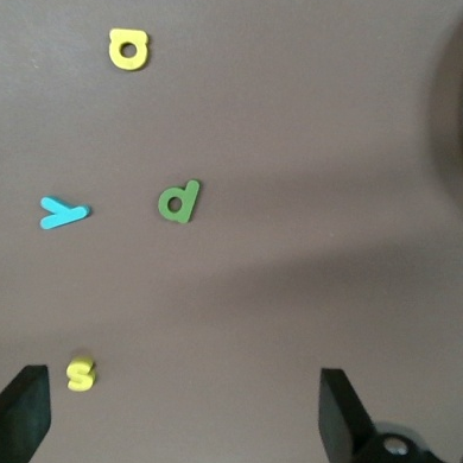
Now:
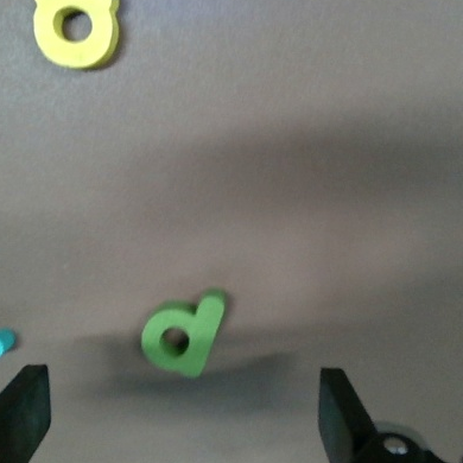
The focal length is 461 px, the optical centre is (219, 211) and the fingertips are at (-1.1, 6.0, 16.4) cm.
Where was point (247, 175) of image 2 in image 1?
[209, 121]
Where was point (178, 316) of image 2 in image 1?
[176, 191]
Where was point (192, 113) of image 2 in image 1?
[183, 91]
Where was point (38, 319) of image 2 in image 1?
[104, 197]
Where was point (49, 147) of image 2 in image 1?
[112, 108]
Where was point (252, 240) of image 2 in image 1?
[212, 153]
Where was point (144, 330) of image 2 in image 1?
[159, 199]
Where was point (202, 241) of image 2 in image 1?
[188, 154]
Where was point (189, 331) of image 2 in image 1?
[182, 199]
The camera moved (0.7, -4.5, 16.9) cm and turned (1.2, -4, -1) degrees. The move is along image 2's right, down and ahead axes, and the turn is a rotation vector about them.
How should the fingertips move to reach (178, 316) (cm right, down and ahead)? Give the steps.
In image 1: (176, 191)
Lens distortion: small
With the camera's turn undone = (176, 191) rotated by (-1.2, 4, 1) degrees = (209, 200)
Shift in y = 200 - 316 = -116 px
Pixels from centre = 200 - 211 = -11 px
Depth = (focal length * move down - pixels from centre * move ahead) / shift = (461 * (-4.5) - (-11) * 16.9) / (-116) = (-2074.5 - (-185.9)) / (-116) = -1888.6 / (-116) = 16.3 cm
Right of the camera = (x - centre x) * depth / focal length = (178 - 219) * 16.3 / 461 = -1.4 cm
Down from the camera = (y - centre y) * depth / focal length = (316 - 211) * 16.3 / 461 = 3.7 cm
Offset = (right, down, depth) - fingertips = (-1.4, 3.7, 16.3) - (-1.1, 6.0, 16.4) = (-0.3, -2.3, -0.1) cm
Would closing now pinch that exact spot? no
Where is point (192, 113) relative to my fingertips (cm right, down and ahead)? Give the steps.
In image 1: (183, 91)
Lens distortion: small
With the camera's turn undone = (183, 91) rotated by (-1.2, 4, 1) degrees = (217, 101)
Shift in x = 217 - 192 = 25 px
Pixels from centre = 217 - 219 = -2 px
Depth = (focal length * move right - pixels from centre * move ahead) / shift = (461 * 0.7 - (-2) * 16.9) / 25 = (322.7 - (-33.8)) / 25 = 356.5 / 25 = 14.3 cm
Right of the camera = (x - centre x) * depth / focal length = (192 - 219) * 14.3 / 461 = -0.8 cm
Down from the camera = (y - centre y) * depth / focal length = (113 - 211) * 14.3 / 461 = -3.0 cm
Offset = (right, down, depth) - fingertips = (-0.8, -3.0, 14.3) - (-1.1, 6.0, 16.4) = (0.3, -9.0, -2.1) cm
Would closing now pinch that exact spot? no
